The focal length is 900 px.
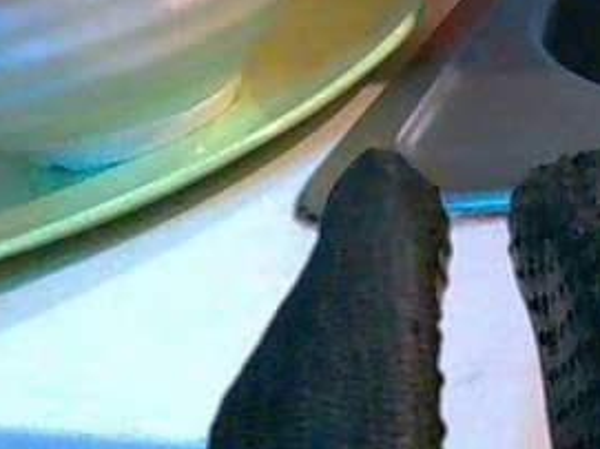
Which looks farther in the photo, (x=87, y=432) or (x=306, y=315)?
(x=87, y=432)

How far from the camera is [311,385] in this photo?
6.7 cm

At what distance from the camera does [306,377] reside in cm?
6.8

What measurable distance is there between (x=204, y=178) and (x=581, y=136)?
4.18 inches

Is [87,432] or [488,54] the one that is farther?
[488,54]

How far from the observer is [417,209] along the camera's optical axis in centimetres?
9.0

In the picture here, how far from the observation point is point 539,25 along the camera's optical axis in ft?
0.952

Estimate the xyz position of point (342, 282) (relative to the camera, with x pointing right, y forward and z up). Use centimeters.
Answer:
(0.4, 7.7, -0.5)

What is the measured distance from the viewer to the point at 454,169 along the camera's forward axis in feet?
0.702

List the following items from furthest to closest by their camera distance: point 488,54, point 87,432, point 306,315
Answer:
1. point 488,54
2. point 87,432
3. point 306,315

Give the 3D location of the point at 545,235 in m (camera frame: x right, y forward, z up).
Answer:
(0.025, 0.089, -0.001)

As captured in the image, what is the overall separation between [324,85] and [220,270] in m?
0.067

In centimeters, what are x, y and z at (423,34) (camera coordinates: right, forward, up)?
(4.5, 31.5, 6.9)

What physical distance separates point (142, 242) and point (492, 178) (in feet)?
0.302

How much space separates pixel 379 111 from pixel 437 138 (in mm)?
28

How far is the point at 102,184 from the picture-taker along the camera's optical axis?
0.255m

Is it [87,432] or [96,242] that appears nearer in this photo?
[87,432]

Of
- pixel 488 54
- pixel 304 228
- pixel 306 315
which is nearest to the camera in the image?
pixel 306 315

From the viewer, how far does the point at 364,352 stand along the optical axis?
2.70 inches

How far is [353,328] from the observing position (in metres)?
0.071

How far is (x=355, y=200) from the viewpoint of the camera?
3.56 inches

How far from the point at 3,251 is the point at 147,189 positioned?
0.038 meters

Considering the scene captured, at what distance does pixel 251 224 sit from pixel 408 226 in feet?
0.471
